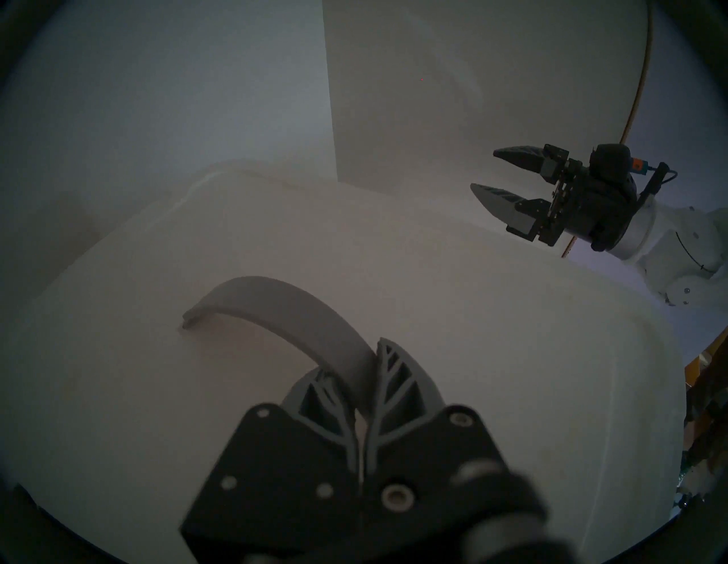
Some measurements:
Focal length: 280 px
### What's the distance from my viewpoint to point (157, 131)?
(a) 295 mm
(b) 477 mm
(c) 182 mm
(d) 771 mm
(a) 295 mm

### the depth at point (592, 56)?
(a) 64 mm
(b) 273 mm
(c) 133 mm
(b) 273 mm

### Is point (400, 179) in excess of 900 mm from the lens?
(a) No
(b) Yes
(a) No

